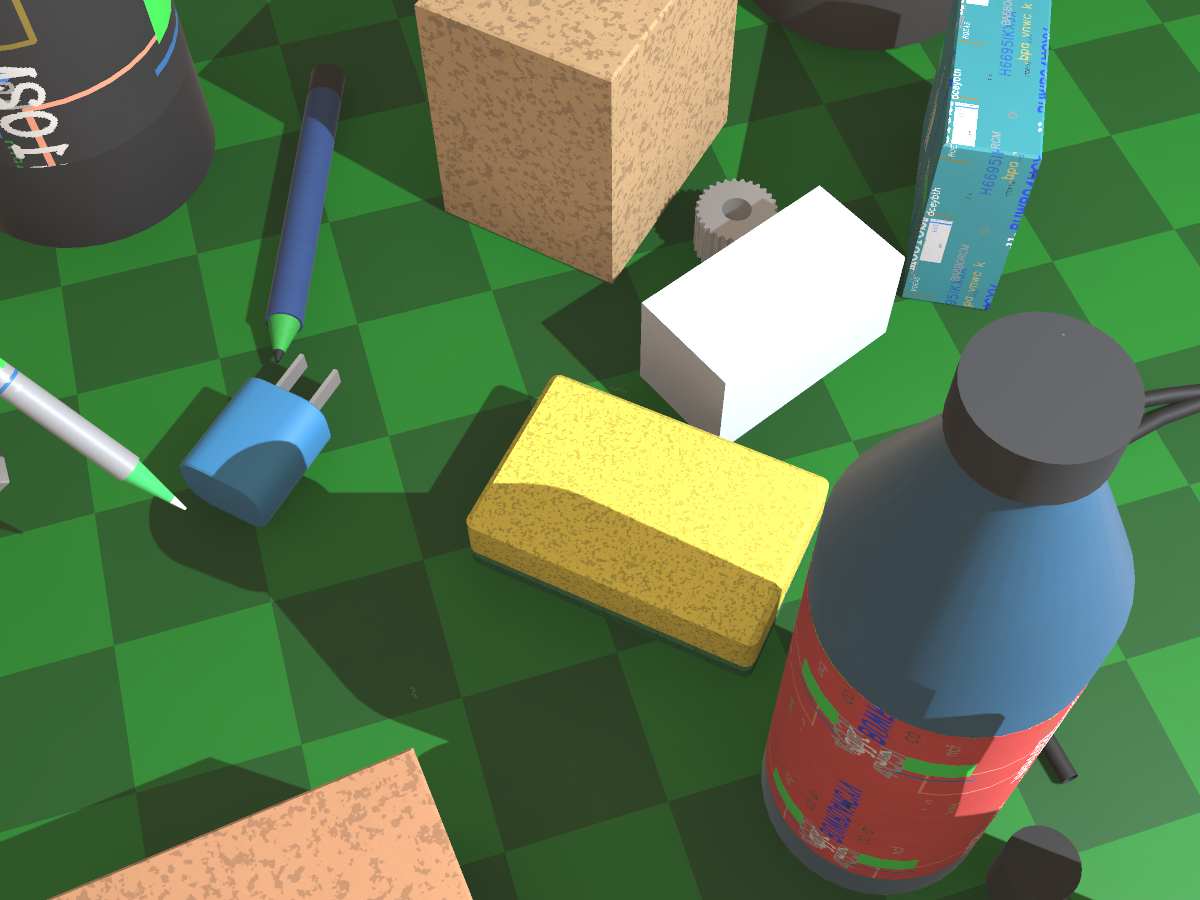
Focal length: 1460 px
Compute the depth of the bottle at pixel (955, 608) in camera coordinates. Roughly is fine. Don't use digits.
twenty-six centimetres
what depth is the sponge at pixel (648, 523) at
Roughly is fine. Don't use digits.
forty-two centimetres
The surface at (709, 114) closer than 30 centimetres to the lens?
no
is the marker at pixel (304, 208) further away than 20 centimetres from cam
yes
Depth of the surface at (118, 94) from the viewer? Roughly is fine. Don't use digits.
forty-six centimetres
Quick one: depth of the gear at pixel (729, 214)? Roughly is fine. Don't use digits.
forty-nine centimetres
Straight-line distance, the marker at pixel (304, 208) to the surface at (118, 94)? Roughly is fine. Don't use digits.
seven centimetres
